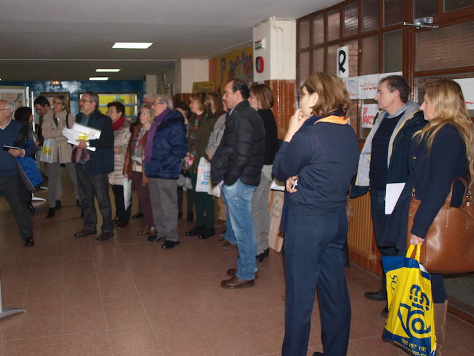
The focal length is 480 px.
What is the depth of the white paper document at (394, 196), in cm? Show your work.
Endpoints: (400, 182), (385, 214)
True span ≈ 22.4 cm
Span in the image = sqrt((400 - 385)^2 + (214 - 182)^2) = 35 px
Distance from the camera = focal length * true span / span in the image = 480 * 22.4 / 35 = 307.2 cm
